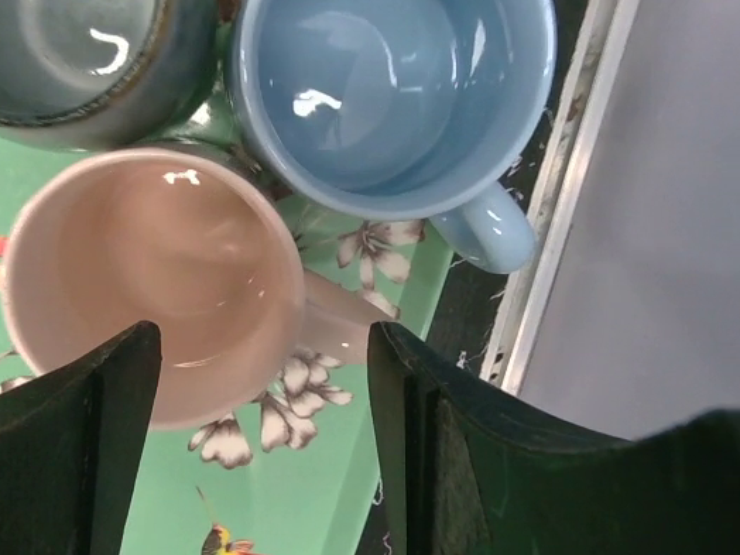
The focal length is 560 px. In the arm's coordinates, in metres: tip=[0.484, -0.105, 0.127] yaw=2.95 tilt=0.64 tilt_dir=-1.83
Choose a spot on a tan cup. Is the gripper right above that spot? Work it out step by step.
Tan cup: at (158, 233)
Going straight down, the gripper lands at: (258, 272)
Error right in the image: about -0.036 m
Error up in the image: about 0.014 m
Image right, in the arm's axes = (cos(yaw), sin(yaw)) = (cos(2.95), sin(2.95)) = (-0.982, 0.190)
Image up, in the arm's axes = (-sin(yaw), cos(yaw)) = (-0.190, -0.982)
Move = error right * image right + error up * image up = -0.036 * (-0.982, 0.190) + 0.014 * (-0.190, -0.982) = (0.033, -0.021) m
New position = tip + move = (0.484, -0.105) + (0.033, -0.021) = (0.517, -0.126) m
Length of the move = sqrt(0.033^2 + (-0.021)^2) = 0.039 m
Lined up (within 0.02 m)? 0.039 >= 0.02, so no
